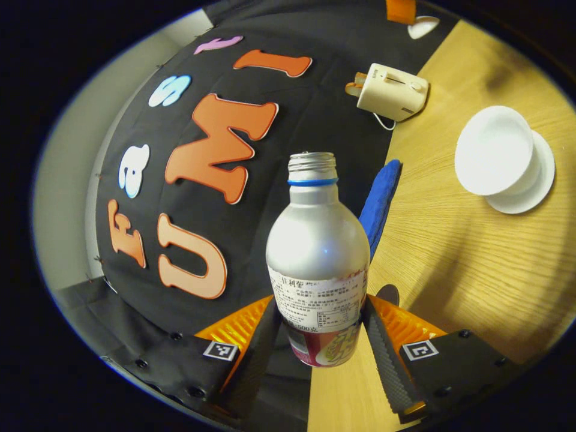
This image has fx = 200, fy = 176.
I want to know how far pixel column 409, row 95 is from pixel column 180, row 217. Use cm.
Roughly 67.8 cm in a straight line.
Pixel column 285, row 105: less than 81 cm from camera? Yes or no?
Yes
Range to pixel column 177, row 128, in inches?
It's roughly 19.5 in from the lens.
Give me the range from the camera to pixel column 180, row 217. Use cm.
Approximately 51.9 cm.
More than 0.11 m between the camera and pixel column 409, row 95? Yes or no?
Yes
